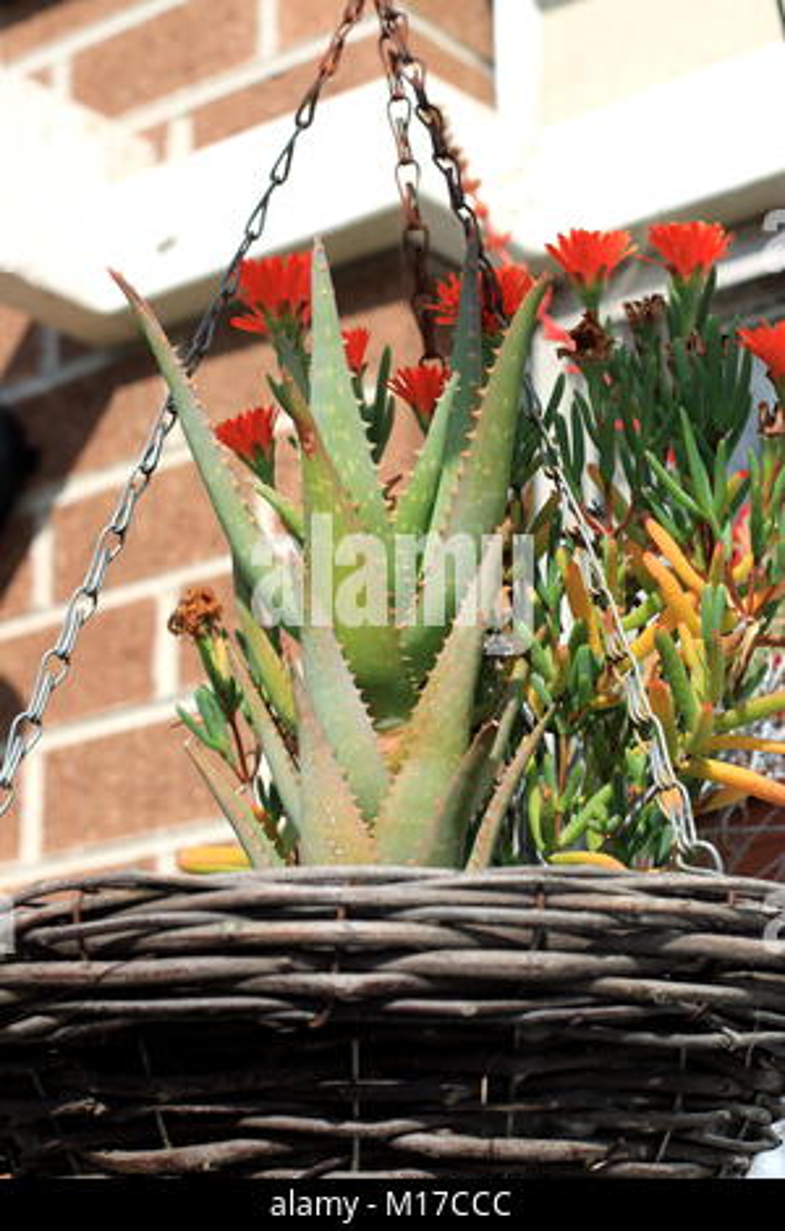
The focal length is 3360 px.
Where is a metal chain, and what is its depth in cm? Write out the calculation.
Location: (618, 656)
Edges: (524, 378), (718, 870)
Apparent size = √((718 − 524)² + (870 − 378)²) = 529 px
Physical size ≈ 25.4 cm
Depth = focal length × physical size ÷ apparent size = 3360 × 25.4 ÷ 529 = 161.3 cm
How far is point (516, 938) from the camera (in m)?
1.44
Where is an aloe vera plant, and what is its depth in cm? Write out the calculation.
Location: (396, 663)
Edges: (323, 250), (349, 863)
Apparent size = √((349 − 323)² + (863 − 250)²) = 614 px
Physical size ≈ 29.9 cm
Depth = focal length × physical size ÷ apparent size = 3360 × 29.9 ÷ 614 = 163.6 cm
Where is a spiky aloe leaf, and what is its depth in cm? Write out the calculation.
Location: (477, 477)
Edges: (419, 677), (540, 284)
Apparent size = √((540 − 419)² + (677 − 284)²) = 411 px
Physical size ≈ 20.1 cm
Depth = focal length × physical size ÷ apparent size = 3360 × 20.1 ÷ 411 = 164.3 cm
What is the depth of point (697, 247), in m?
1.82
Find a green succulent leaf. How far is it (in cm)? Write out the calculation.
Location: (208, 457)
Edges: (116, 273), (286, 622)
Apparent size = √((286 − 116)² + (622 − 273)²) = 388 px
Physical size ≈ 19.4 cm
Depth = focal length × physical size ÷ apparent size = 3360 × 19.4 ÷ 388 = 168.0 cm
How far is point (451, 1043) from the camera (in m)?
1.46
